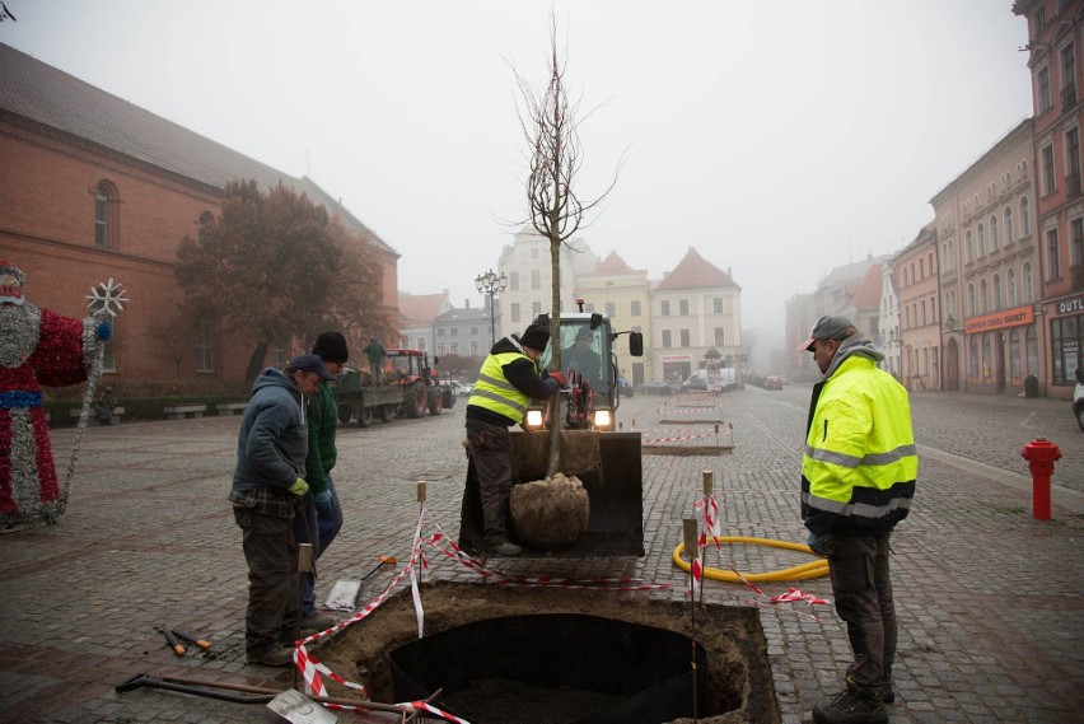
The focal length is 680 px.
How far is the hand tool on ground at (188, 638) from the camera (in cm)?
407.8
